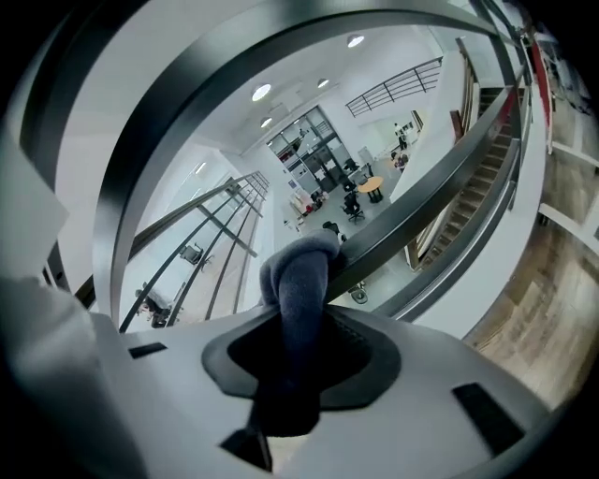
Checking the point at (350, 136) against the cloth at (299, 308), the one with less depth is the cloth at (299, 308).
The photo places the point at (257, 236) at a depth of 2.11 m.
The distance from the camera to the point at (255, 134) is 5.50 m.
In the comparison between the point at (357, 220) and the point at (402, 277), the closer to the camera is the point at (402, 277).
The camera sees the point at (405, 260) at a depth of 3.17 m.
